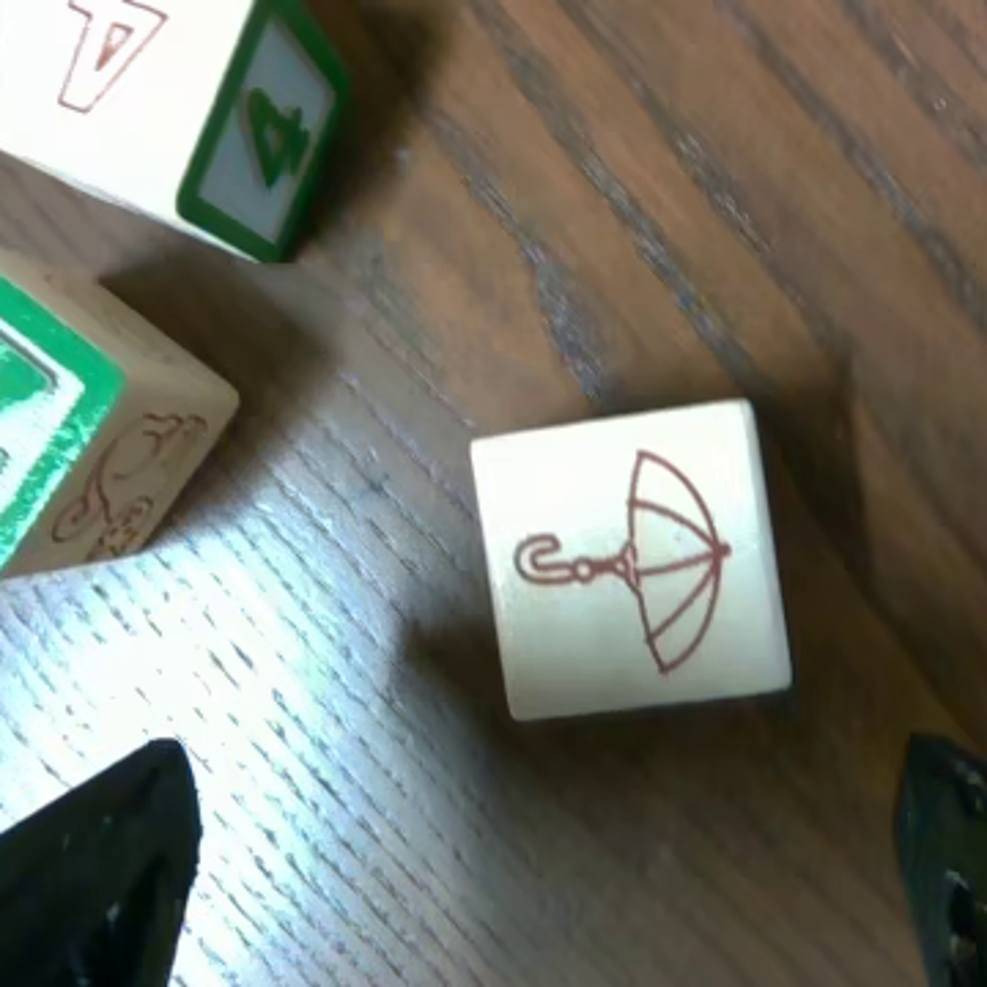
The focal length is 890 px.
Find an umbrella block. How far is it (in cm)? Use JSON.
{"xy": [620, 497], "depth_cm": 9.1}
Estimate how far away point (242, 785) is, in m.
0.128
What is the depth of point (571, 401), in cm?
12.2
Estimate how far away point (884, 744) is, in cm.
11.9
